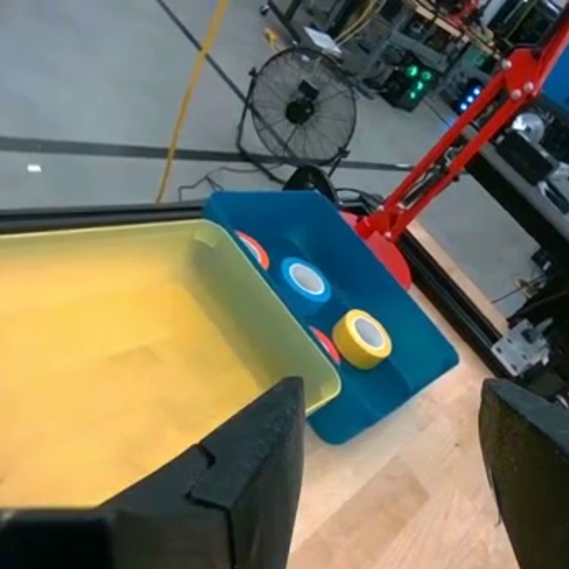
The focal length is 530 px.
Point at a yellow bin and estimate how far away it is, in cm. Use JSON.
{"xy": [66, 347], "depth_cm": 36.7}
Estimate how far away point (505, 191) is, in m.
1.032
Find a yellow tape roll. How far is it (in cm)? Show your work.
Position in the image: (359, 334)
Edges: (341, 319), (383, 361)
Apparent span = √((383 − 341)² + (361 − 319)²) = 59 px
Physical span ≈ 6.1 cm
Depth = focal length × physical span / apparent span = 530 × 6.1 / 59 = 54.8 cm
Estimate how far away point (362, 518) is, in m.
0.425
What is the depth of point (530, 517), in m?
0.083
